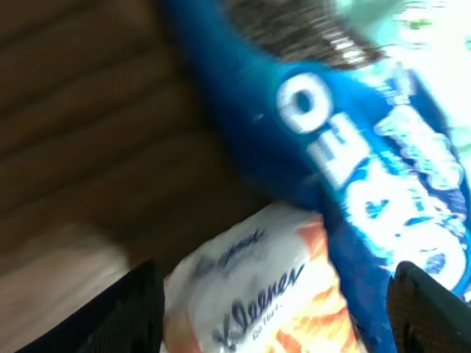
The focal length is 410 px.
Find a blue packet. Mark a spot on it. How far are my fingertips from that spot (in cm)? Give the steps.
Where the fingertips would meet: pixel (270, 284), depth ≈ 9.5 cm
Blue packet: pixel (328, 115), depth ≈ 10.6 cm
Forward = object depth - fingertip depth = 10.6 - 9.5 = 1.1 cm
Right of the fingertips ≈ 1.5 cm
Down from the fingertips ≈ -4.0 cm
Distance = √(forward² + right² + down²) = √(1.1² + 1.5² + (-4.0)²) = 4.4 cm
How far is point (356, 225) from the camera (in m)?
0.113
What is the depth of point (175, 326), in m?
0.103
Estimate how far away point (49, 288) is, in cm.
11.2
